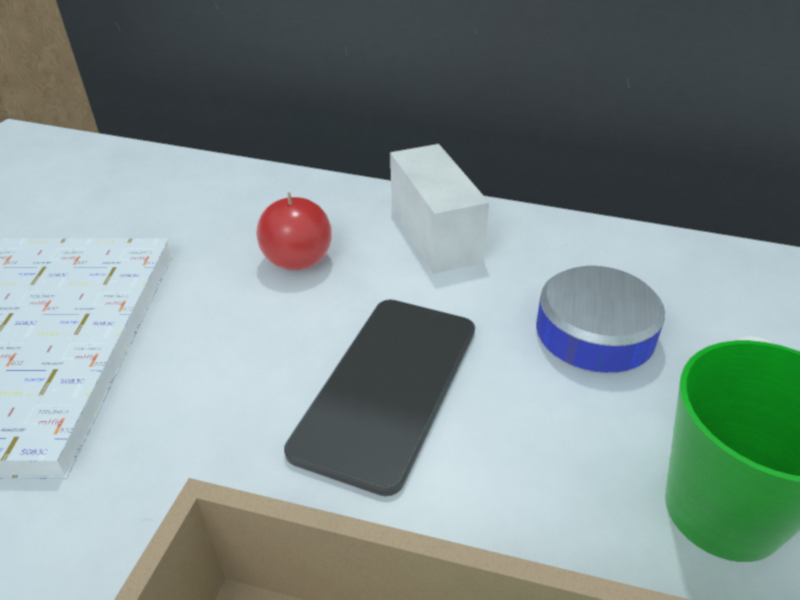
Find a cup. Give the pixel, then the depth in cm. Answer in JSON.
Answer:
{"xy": [752, 424], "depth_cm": 37.5}

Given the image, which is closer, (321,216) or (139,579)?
(139,579)

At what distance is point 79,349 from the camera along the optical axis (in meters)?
0.459

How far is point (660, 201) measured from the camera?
0.735 metres

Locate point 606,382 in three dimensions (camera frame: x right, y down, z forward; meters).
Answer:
(0.140, 0.056, 0.453)

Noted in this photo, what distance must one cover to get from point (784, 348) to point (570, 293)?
149 mm

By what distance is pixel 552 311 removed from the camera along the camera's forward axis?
18.02 inches

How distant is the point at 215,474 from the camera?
0.400 meters

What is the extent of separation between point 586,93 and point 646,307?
1.046 feet

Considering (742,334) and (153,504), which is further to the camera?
(742,334)

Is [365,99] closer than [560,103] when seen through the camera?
No

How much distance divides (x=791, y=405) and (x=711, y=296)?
177 mm

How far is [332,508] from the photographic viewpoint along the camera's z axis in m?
0.381

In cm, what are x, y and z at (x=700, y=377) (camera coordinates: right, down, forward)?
(16.0, 4.1, 35.5)

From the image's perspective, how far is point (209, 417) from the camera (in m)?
0.434

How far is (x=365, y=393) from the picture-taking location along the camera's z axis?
17.20 inches

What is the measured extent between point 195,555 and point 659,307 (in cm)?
33.1

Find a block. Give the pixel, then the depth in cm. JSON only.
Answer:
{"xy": [439, 208], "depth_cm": 51.6}

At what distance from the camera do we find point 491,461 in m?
0.404
